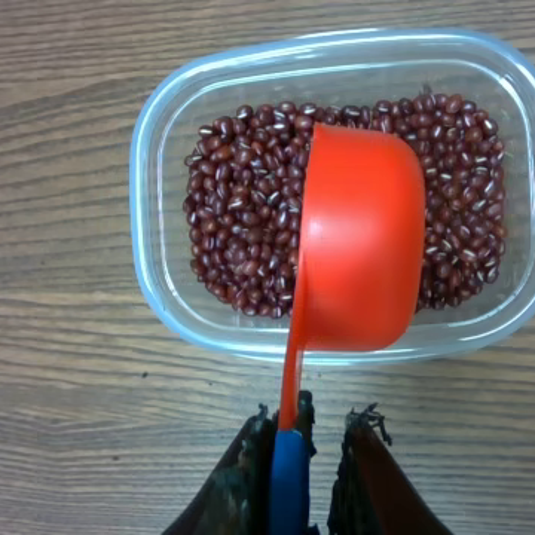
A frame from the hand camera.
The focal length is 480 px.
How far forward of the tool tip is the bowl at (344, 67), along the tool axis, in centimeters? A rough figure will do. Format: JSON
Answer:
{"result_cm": 13}
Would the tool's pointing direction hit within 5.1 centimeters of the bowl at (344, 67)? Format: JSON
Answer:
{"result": false}
